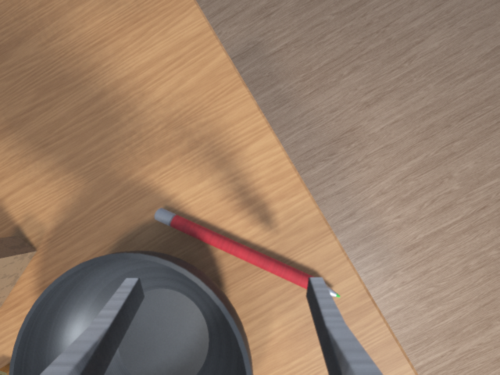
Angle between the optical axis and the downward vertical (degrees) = 7°
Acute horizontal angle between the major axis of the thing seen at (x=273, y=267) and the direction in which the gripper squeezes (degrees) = 23°
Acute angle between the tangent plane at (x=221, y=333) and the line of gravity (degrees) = 58°
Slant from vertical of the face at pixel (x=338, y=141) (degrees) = 90°
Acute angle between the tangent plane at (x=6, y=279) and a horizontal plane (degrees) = 90°
